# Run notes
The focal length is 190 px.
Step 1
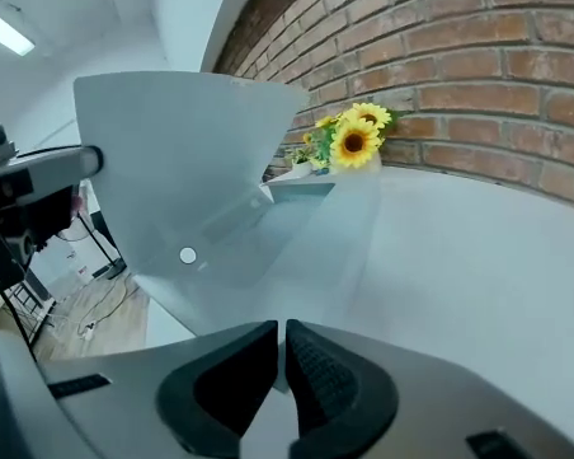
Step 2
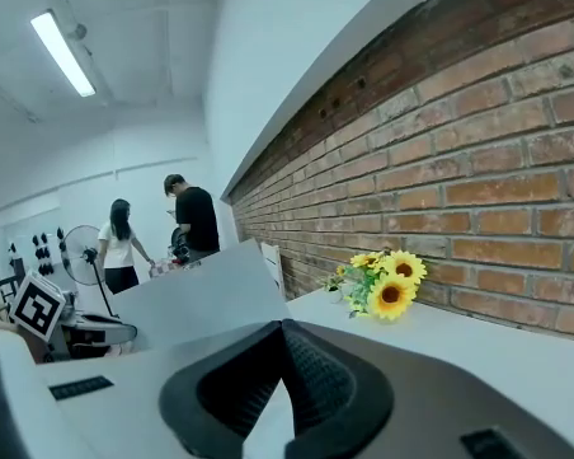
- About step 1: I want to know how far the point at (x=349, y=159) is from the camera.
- 354 mm
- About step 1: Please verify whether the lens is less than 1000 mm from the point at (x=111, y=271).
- No
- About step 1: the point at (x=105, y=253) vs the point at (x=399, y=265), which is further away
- The point at (x=105, y=253)
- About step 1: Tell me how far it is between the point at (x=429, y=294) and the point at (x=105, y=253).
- 3402 mm
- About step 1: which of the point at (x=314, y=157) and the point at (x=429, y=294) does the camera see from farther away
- The point at (x=314, y=157)
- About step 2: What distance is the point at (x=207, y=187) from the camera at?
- 2687 mm
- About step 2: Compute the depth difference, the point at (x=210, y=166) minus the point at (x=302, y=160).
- 1870 mm
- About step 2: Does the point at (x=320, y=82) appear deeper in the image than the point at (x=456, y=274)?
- Yes
